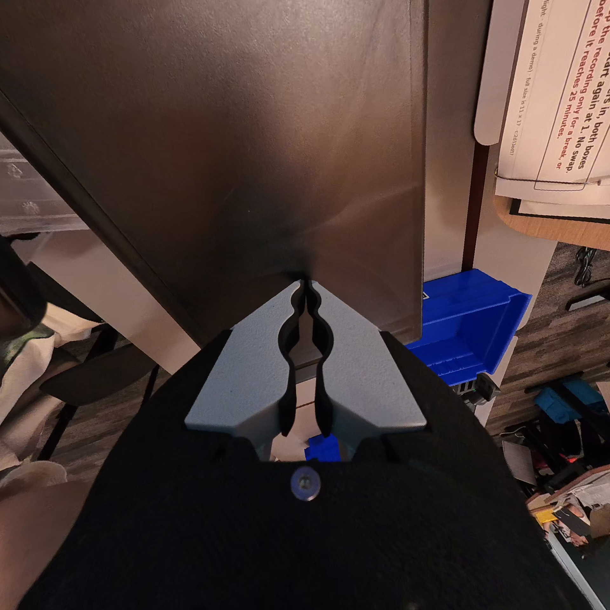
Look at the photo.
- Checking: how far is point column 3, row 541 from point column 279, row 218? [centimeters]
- 34.1 cm
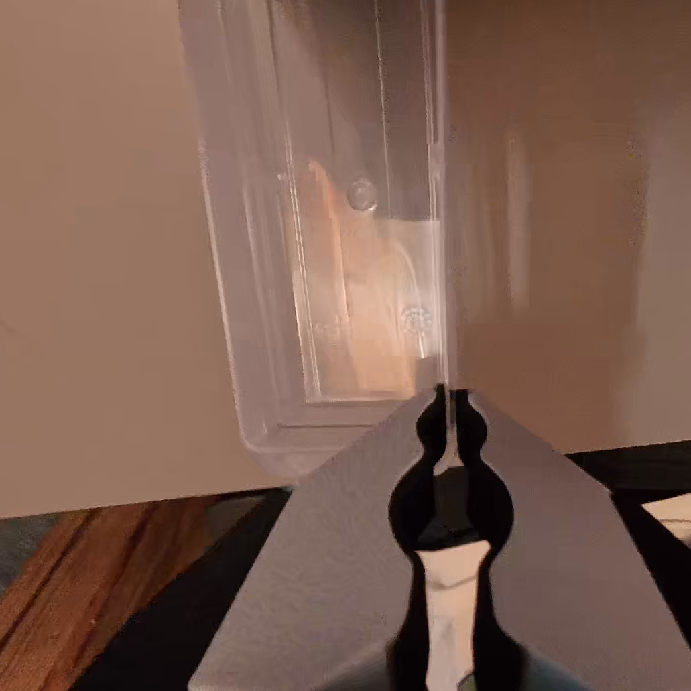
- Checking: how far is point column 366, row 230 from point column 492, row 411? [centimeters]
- 9.0 cm
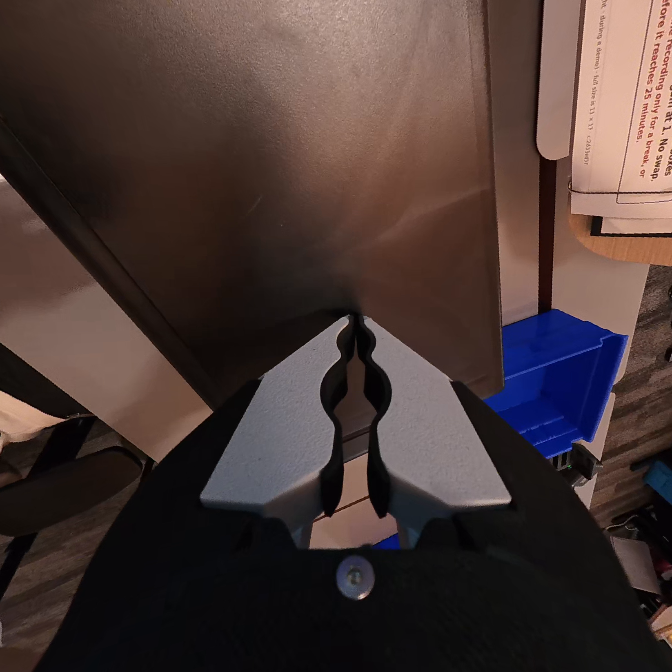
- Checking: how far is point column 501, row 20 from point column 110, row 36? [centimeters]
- 33.5 cm
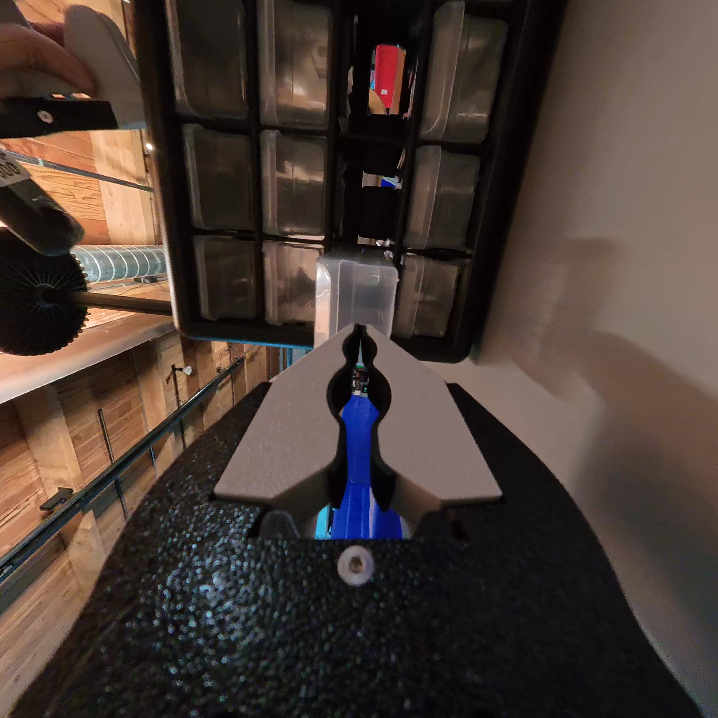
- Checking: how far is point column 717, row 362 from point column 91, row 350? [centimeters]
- 252.1 cm
